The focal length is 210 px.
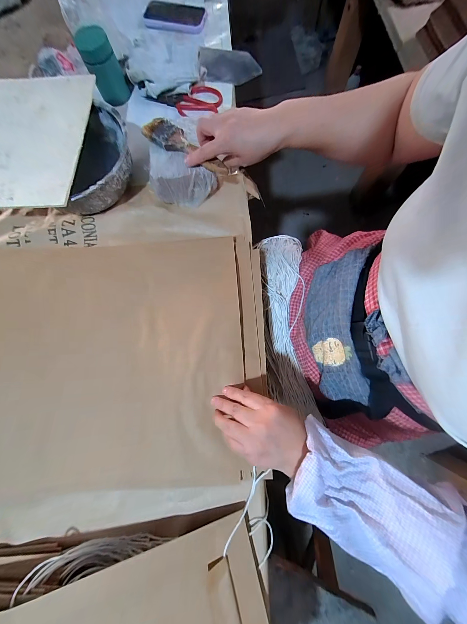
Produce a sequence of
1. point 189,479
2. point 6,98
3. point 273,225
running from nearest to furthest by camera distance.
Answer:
point 189,479, point 6,98, point 273,225

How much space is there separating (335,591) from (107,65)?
122.6 centimetres

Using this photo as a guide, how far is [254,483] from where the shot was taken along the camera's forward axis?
0.30 m

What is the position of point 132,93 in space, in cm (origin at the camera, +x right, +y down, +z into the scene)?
(-23.0, -49.6, 47.8)

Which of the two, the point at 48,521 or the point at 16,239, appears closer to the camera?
the point at 48,521

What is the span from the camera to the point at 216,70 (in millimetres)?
494

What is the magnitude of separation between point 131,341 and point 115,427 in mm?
121

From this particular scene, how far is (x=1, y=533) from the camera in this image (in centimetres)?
30.6

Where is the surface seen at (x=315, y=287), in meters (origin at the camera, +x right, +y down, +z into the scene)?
(0.143, -0.042, 0.362)

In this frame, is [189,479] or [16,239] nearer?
[189,479]

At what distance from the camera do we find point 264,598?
0.27m

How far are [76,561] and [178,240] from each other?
0.48 meters

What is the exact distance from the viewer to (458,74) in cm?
18.2

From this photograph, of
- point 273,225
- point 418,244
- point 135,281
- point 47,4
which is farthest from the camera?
point 273,225

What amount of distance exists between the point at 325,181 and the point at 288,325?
0.98m

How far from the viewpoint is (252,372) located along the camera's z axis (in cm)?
33.0

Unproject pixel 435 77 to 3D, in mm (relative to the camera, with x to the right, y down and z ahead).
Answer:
(207, -239, 214)

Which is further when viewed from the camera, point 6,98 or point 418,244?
point 6,98

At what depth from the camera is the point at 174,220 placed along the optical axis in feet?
1.32

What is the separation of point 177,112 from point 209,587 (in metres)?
0.82

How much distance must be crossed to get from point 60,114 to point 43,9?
2.132 ft

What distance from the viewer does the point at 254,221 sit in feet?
3.78

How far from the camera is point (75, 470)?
0.28 meters
